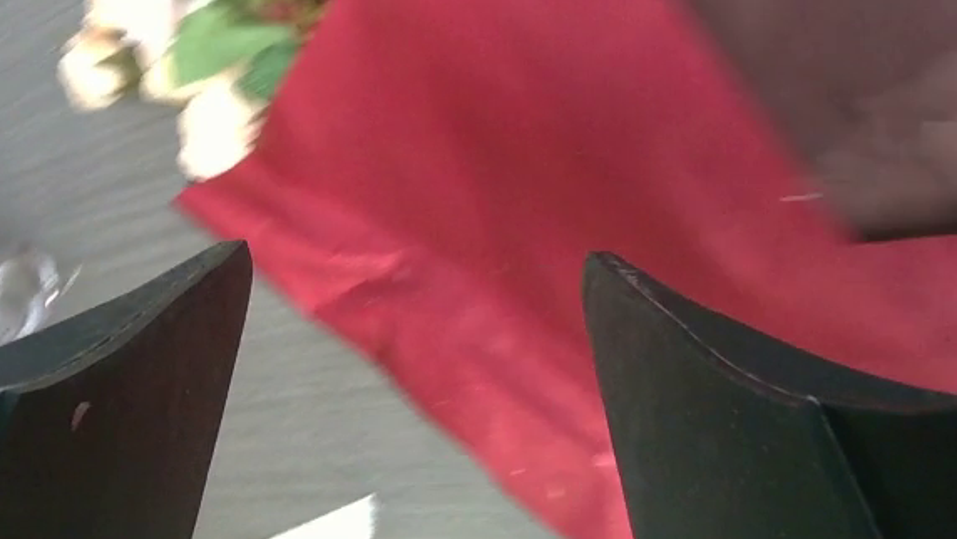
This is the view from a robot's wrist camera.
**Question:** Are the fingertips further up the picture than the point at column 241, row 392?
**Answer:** yes

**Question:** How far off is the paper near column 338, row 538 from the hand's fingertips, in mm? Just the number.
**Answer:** 272

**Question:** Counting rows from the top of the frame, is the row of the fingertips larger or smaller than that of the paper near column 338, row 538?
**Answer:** smaller

